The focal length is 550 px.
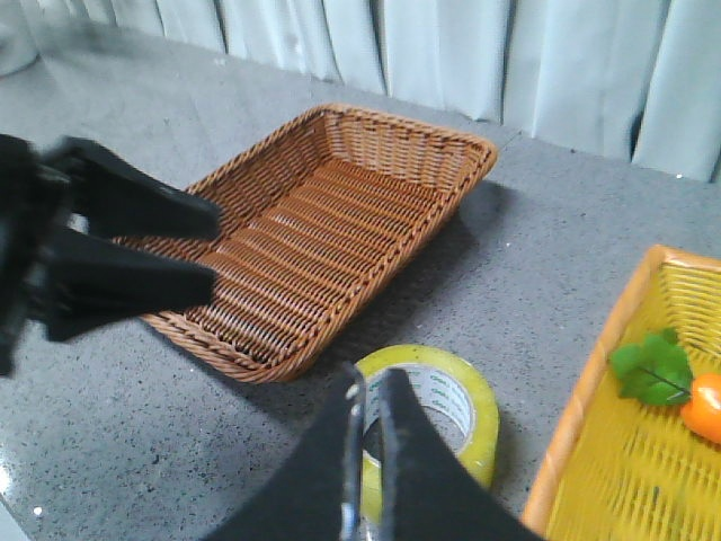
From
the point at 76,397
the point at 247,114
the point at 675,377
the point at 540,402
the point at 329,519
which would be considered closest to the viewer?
the point at 329,519

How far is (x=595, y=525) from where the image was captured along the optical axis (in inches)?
12.32

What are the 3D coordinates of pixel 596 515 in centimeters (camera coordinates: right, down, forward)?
(13.1, 14.5, 31.5)

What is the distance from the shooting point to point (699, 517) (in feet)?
1.06

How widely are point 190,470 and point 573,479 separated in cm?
25.4

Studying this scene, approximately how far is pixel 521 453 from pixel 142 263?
275 mm

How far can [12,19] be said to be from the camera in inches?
39.36

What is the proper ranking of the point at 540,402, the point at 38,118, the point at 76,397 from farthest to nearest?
the point at 38,118
the point at 76,397
the point at 540,402

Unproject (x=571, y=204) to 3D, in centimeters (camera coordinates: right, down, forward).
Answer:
(21.1, -5.5, 56.4)

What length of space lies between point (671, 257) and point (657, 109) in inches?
8.36

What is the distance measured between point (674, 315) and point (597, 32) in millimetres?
283

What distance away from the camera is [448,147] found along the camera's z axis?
56.3cm

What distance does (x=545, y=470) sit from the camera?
0.974 ft

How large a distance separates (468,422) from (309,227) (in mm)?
275

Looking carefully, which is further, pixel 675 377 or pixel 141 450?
pixel 141 450

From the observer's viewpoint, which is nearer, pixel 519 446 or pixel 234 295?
pixel 519 446

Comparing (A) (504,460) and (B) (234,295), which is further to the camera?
(B) (234,295)

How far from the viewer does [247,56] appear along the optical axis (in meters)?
0.95

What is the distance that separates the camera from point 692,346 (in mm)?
409

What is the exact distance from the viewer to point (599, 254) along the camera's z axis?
20.01 inches

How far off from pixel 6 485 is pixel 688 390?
1.551 feet

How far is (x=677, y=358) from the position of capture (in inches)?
14.09

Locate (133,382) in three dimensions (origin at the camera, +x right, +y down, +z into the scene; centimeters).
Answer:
(-19.0, 10.2, 45.5)
